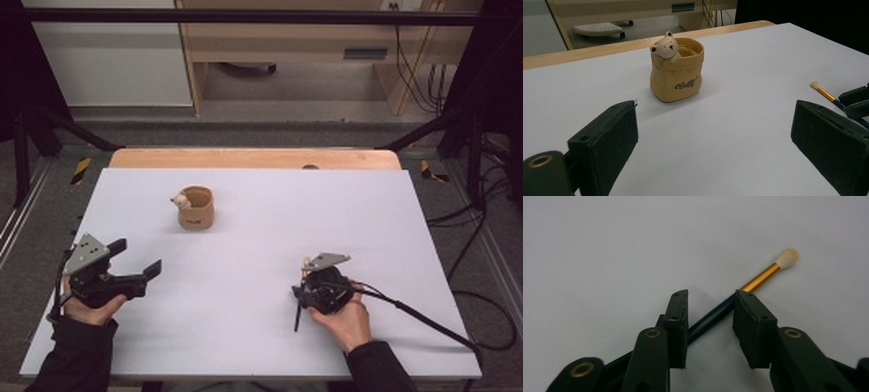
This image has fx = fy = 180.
- the yellow sack-shaped pot near (x=676, y=71) depth (from camera): 245mm.
- the surface at (x=589, y=93) range from camera: 284mm.
- the surface at (x=796, y=150) distance to camera: 230mm.
- larger camera distance the surface at (x=562, y=41) or the surface at (x=616, y=123): The surface at (x=562, y=41).
- depth at the surface at (x=857, y=115): 271mm.
- direct distance the yellow sack-shaped pot near (x=676, y=71)–the surface at (x=796, y=150): 190mm.
- lens-to-surface at (x=671, y=25) distance: 2127mm.
